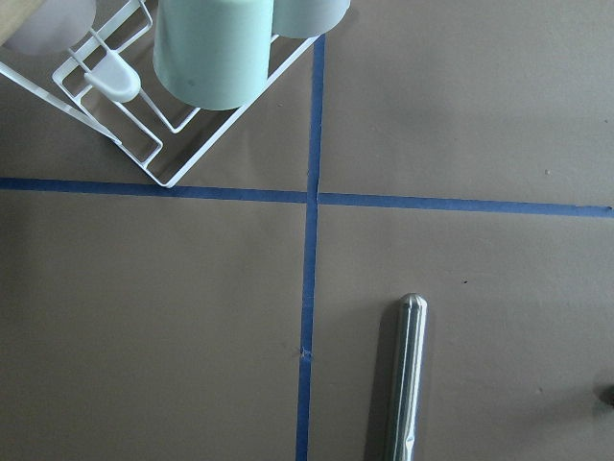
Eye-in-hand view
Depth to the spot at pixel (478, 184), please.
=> 387 mm.
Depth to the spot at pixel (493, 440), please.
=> 383 mm.
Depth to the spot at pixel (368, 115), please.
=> 384 mm.
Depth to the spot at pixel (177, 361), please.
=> 373 mm.
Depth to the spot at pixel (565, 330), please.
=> 387 mm.
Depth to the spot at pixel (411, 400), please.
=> 364 mm.
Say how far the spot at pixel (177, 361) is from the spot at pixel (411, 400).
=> 196 mm.
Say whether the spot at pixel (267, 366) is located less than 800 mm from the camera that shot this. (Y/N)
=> Y.
